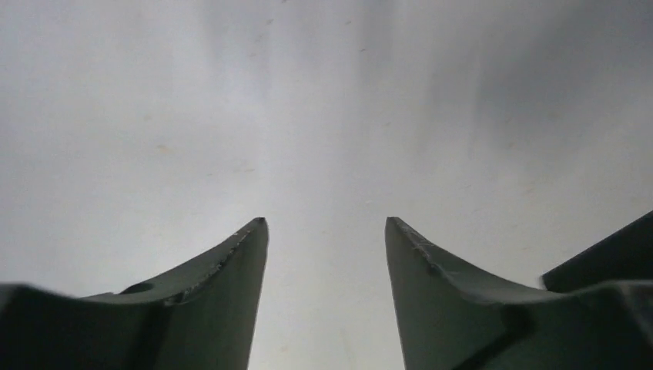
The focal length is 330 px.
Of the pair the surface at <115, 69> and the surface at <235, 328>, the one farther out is the surface at <115, 69>.
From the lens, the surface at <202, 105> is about 19.5 cm away.
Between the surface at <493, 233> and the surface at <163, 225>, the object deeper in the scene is the surface at <493, 233>.
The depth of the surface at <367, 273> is 23.7 cm.
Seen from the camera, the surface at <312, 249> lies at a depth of 22.6 cm.
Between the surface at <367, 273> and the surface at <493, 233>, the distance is 10.0 cm.
